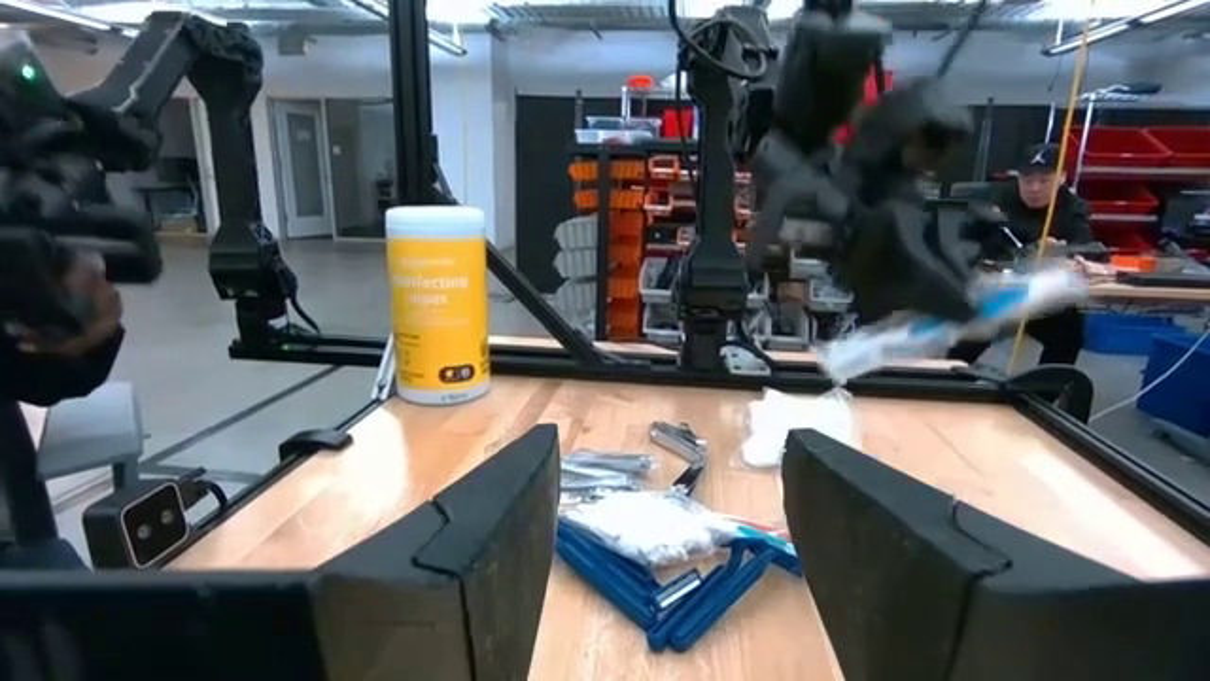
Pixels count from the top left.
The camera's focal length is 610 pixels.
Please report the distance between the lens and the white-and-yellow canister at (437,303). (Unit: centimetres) roughly 66.1 cm
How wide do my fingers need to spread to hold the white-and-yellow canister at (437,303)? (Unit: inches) roughly 4.2 in
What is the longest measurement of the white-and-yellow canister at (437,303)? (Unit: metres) roughly 0.218 m
